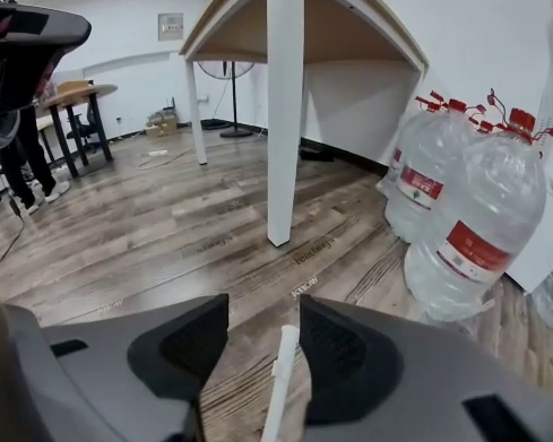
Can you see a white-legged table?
yep
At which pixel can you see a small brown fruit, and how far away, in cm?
small brown fruit not visible
